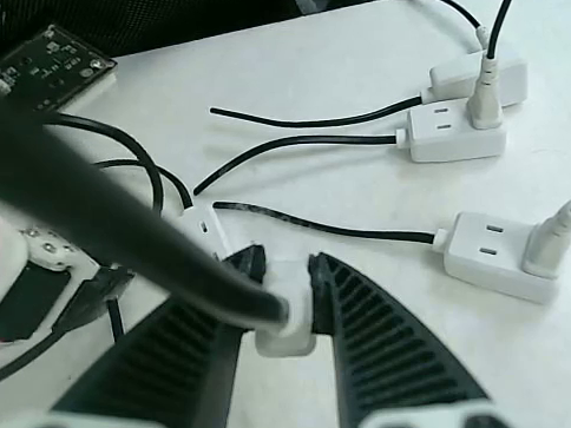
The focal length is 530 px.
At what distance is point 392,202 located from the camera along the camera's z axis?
0.281 metres

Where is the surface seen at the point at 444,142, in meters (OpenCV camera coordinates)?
(0.082, -0.037, 0.272)

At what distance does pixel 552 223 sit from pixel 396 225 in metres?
0.078

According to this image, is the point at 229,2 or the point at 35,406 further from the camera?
the point at 229,2

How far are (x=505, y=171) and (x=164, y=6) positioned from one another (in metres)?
0.328

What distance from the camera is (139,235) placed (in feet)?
0.211

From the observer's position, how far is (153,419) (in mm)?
84

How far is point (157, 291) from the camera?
0.963 feet

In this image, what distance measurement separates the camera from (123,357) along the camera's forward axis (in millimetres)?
95

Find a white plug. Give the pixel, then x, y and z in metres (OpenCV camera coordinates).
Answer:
(286, 334), at (0.000, 0.027, 0.120)

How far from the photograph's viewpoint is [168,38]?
491mm

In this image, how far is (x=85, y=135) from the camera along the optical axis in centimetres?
38.3

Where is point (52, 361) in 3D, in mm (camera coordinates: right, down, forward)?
(-121, 77, 288)

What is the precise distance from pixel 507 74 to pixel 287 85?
141 millimetres

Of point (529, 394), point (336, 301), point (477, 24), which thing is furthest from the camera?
point (477, 24)

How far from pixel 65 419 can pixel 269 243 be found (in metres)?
0.212

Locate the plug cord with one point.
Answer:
(61, 179)

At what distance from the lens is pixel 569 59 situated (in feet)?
0.979

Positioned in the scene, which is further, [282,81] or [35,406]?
[282,81]
